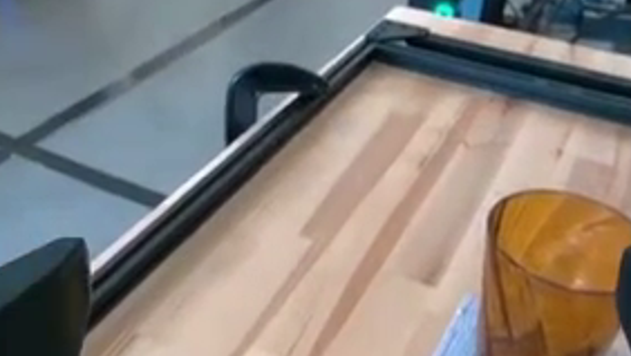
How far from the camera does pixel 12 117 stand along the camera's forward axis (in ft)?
8.031

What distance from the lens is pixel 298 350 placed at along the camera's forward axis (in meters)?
0.487

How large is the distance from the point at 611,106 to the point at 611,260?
38.9 centimetres

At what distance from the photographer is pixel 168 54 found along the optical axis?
2.919 meters

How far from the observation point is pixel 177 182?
7.181 ft

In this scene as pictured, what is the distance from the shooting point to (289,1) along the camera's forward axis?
3453mm

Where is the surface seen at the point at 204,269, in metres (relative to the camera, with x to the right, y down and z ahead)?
(-0.084, 0.069, 0.547)

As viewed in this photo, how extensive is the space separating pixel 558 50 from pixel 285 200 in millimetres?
453

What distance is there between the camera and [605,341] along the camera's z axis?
0.410 meters

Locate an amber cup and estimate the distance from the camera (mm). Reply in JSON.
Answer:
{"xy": [551, 303], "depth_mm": 387}

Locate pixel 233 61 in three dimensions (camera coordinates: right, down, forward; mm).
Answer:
(-329, -468, 2891)

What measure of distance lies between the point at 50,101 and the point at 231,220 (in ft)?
7.094

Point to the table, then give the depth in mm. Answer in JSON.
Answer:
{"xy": [455, 218], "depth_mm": 617}

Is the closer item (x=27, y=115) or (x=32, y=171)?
(x=32, y=171)

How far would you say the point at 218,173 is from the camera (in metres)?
0.625

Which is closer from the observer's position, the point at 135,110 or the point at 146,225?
the point at 146,225

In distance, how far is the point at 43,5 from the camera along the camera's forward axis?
10.719 feet

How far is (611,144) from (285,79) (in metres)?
0.335
